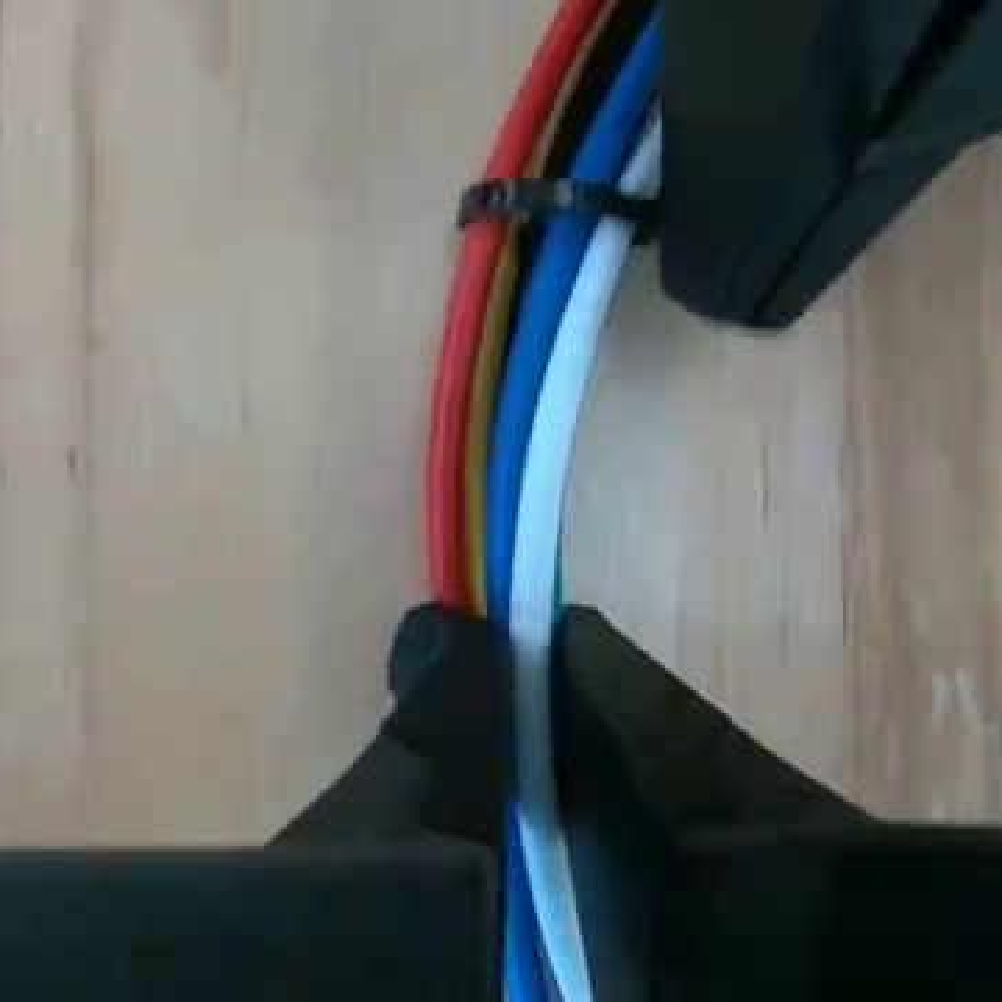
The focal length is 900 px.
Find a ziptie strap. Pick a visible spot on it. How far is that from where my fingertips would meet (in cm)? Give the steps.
Where the fingertips would meet: at (529, 655), depth ~ 10.9 cm
Ziptie strap: at (527, 196), depth ~ 9.1 cm
Ahead = object depth - fingertip depth = 9.1 - 10.9 = -1.8 cm
Right of the fingertips ~ -0.2 cm
Down from the fingertips ~ -5.0 cm
Distance = sqrt(ahead**2 + right**2 + down**2) = sqrt((-1.8)**2 + (-0.2)**2 + (-5.0)**2) = 5.3 cm
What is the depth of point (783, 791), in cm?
6.4
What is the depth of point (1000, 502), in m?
0.10
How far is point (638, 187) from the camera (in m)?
0.09
